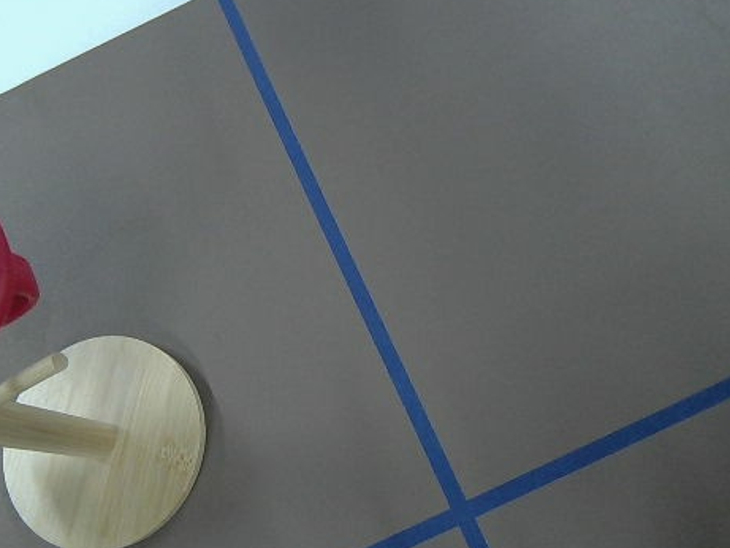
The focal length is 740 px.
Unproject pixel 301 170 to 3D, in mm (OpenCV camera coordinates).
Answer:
(-42, -69, 491)

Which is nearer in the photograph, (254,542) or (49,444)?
(49,444)

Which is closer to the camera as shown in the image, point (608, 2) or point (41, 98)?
point (608, 2)

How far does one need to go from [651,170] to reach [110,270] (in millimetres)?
354

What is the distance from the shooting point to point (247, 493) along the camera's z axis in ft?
1.422

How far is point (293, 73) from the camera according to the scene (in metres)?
0.515

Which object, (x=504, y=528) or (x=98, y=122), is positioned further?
(x=98, y=122)

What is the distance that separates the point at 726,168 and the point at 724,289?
0.076m

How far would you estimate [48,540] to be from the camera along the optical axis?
42.9cm

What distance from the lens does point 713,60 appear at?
0.474 m

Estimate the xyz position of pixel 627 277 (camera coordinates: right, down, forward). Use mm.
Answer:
(156, 2, 440)

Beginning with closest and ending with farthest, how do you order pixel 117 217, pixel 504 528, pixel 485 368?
pixel 504 528
pixel 485 368
pixel 117 217

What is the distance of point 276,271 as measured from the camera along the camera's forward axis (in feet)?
1.551

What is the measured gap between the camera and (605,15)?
49.4 cm

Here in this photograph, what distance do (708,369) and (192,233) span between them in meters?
0.327

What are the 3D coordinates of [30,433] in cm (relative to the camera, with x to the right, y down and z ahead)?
(-16.3, 7.8, 35.5)

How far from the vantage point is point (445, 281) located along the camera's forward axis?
0.455 m

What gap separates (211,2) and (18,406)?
0.331m

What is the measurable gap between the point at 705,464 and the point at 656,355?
6.4 centimetres

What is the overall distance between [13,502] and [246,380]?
157 mm

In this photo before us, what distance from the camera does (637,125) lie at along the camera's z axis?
46.8 cm

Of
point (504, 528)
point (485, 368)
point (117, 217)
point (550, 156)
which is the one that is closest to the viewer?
point (504, 528)

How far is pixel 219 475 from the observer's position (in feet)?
1.439
